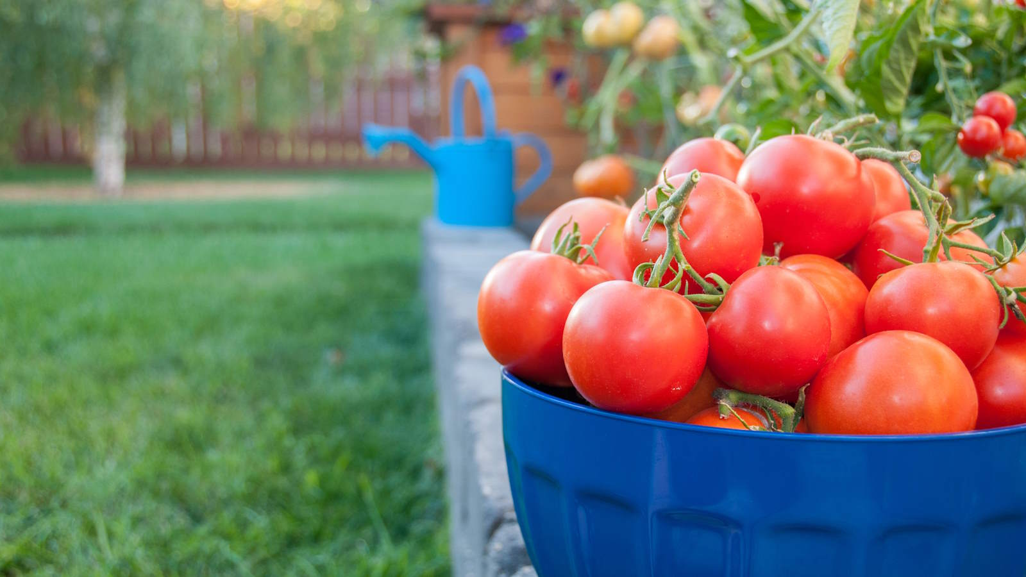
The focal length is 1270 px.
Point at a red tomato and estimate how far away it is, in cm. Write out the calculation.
Pixel: (892, 388)
Edges: (805, 396), (972, 384)
Size in pixels = √((972 − 805)² + (396 − 384)²) = 167 px
Real size ≈ 7.1 cm
Distance = focal length × real size ÷ size in pixels = 1270 × 7.1 ÷ 167 = 54.0 cm
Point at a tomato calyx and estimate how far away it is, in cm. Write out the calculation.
Pixel: (674, 250)
Edges: (664, 175), (699, 309)
Size in pixels = √((699 − 664)² + (309 − 175)²) = 138 px
Real size ≈ 6.0 cm
Distance = focal length × real size ÷ size in pixels = 1270 × 6.0 ÷ 138 = 55.2 cm
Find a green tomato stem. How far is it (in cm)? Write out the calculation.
Pixel: (762, 404)
Edges: (714, 390), (798, 419)
Size in pixels = √((798 − 714)² + (419 − 390)²) = 89 px
Real size ≈ 3.8 cm
Distance = focal length × real size ÷ size in pixels = 1270 × 3.8 ÷ 89 = 54.2 cm
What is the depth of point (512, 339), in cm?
58.2
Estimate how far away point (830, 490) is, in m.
0.527
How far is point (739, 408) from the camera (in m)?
0.557
